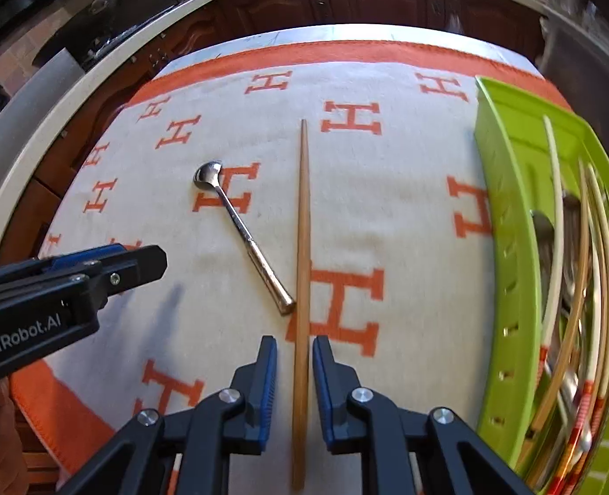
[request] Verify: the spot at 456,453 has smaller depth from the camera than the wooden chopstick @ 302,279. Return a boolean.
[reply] true
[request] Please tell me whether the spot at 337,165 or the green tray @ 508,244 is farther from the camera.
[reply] the spot at 337,165
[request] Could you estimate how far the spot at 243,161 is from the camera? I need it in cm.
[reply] 19.3 centimetres
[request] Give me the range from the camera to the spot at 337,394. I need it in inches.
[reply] 3.0 inches
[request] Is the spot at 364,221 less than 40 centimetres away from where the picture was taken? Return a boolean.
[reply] true
